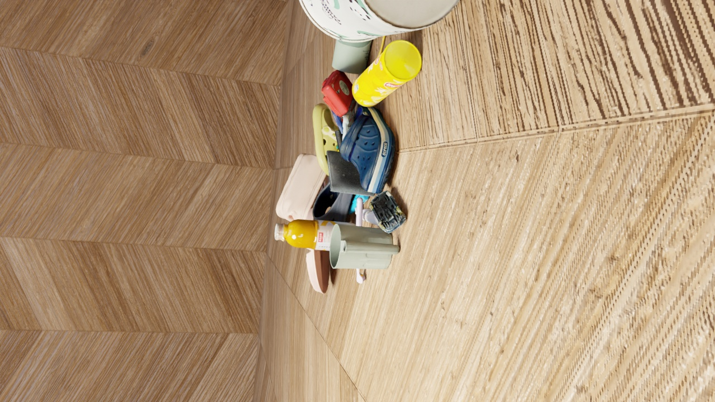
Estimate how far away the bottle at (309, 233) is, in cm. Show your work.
Edge pixels: (274, 237), (354, 225)
Physical size across the line of sight: about 18.3 cm
Apparent size = sqrt((354 - 274)^2 + (237 - 225)^2) = 81 px
Focal length: about 510 px
Distance = focal length * physical size / apparent size = 510 * 18.3 / 81 = 115.2 cm
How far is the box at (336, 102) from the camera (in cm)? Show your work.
Edge pixels: (336, 70), (344, 135)
Physical size across the line of sight: about 15.2 cm
Apparent size = sqrt((344 - 336)^2 + (135 - 70)^2) = 65 px
Distance = focal length * physical size / apparent size = 510 * 15.2 / 65 = 119.3 cm
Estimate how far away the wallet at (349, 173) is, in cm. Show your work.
Edge pixels: (328, 150), (358, 194)
Physical size across the line of sight: about 11.7 cm
Apparent size = sqrt((358 - 328)^2 + (194 - 150)^2) = 53 px
Distance = focal length * physical size / apparent size = 510 * 11.7 / 53 = 112.6 cm
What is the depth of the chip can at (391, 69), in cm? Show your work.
Edge pixels: (352, 95), (417, 49)
Physical size across the line of sight: about 15.2 cm
Apparent size = sqrt((417 - 352)^2 + (95 - 49)^2) = 80 px
Distance = focal length * physical size / apparent size = 510 * 15.2 / 80 = 96.9 cm
